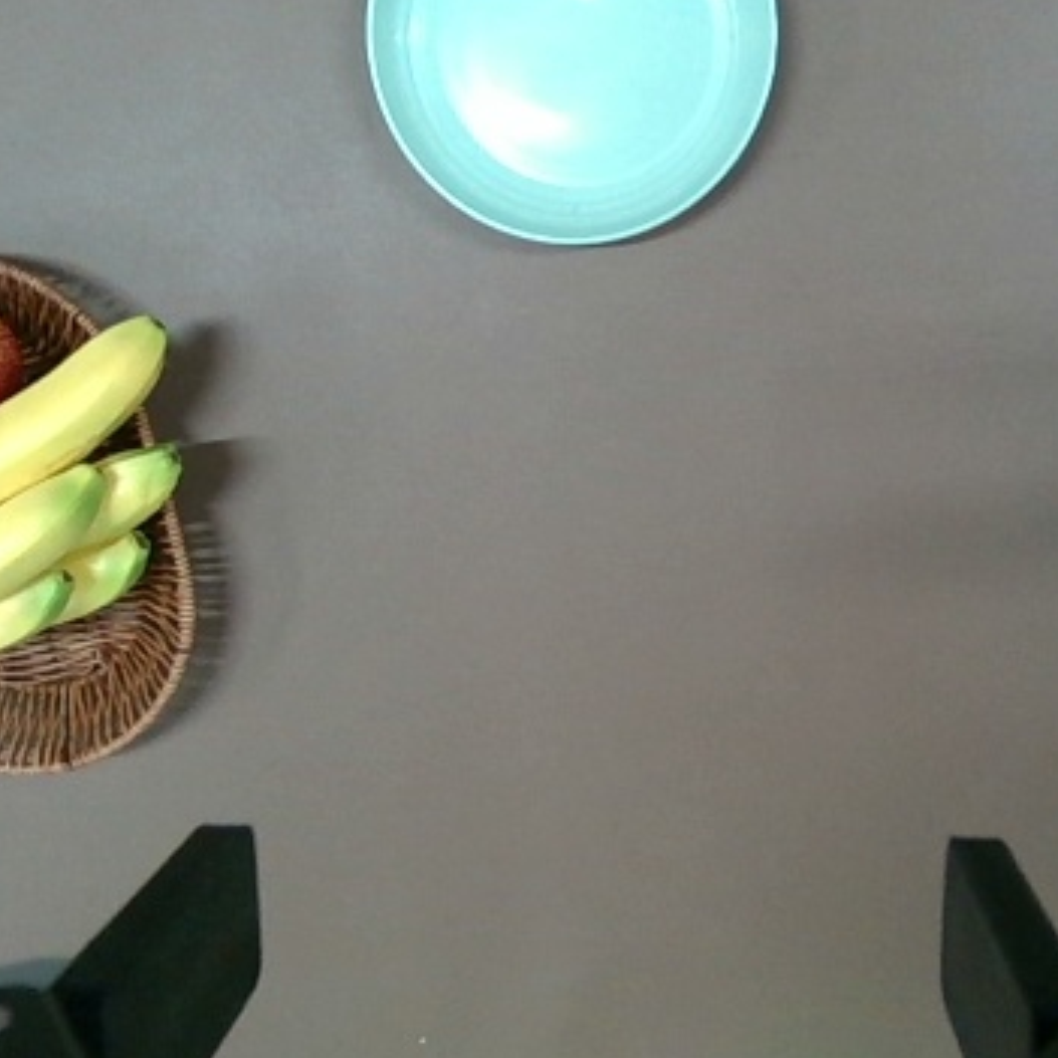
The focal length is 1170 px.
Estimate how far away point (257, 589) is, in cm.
63.9
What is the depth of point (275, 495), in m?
0.629
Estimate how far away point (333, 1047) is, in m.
0.690
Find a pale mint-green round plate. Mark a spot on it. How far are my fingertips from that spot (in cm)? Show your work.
Where the fingertips would meet: pixel (602, 903), depth ≈ 16.4 cm
Pale mint-green round plate: pixel (568, 13), depth ≈ 57.8 cm
Ahead = object depth − fingertip depth = 57.8 − 16.4 = 41.4 cm
Right of the fingertips ≈ -4.3 cm
Down from the fingertips ≈ -28.5 cm
Total distance = √(ahead² + right² + down²) = √(41.4² + (-4.3)² + (-28.5)²) = 50.4 cm
